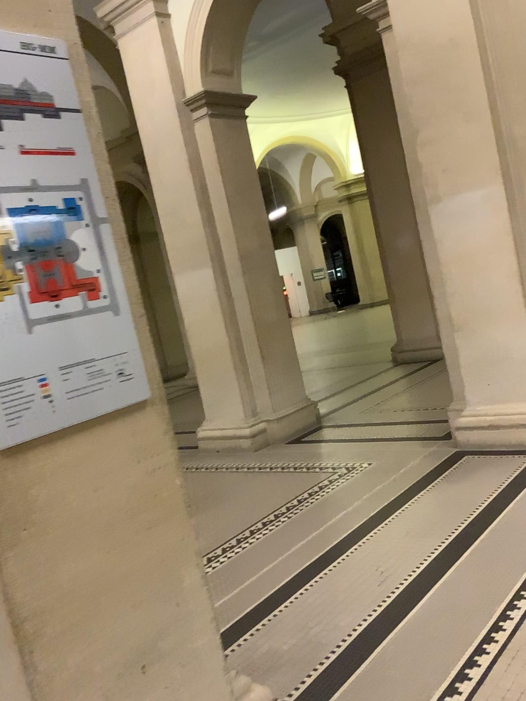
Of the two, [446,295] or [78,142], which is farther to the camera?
[446,295]

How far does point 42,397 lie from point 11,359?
0.37ft

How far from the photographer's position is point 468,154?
4455mm

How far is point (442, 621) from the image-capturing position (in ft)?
8.51

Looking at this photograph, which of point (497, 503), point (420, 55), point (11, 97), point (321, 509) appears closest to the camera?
point (11, 97)

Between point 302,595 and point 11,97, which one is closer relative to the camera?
point 11,97

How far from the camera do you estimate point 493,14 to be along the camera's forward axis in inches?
174

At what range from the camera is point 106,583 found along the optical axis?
1598 mm

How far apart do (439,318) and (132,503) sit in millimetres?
3607

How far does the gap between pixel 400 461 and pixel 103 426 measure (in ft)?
11.6

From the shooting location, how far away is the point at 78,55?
172 cm

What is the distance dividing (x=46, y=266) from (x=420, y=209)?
12.2 feet

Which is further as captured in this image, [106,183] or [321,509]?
[321,509]

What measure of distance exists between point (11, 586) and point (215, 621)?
171cm

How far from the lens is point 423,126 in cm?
461

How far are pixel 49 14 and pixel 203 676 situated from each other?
1718 mm

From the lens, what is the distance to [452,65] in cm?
442

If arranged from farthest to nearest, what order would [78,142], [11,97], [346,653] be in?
[346,653] > [78,142] > [11,97]

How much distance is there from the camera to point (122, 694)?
1600 millimetres

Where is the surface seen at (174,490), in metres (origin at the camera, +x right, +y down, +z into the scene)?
(-0.23, 0.37, 1.79)

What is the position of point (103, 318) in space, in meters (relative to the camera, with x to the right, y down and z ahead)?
(-0.39, -0.08, 1.66)

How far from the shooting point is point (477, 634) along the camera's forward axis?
8.03 ft

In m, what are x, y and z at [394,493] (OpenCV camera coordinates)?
(0.80, 0.87, 4.16)
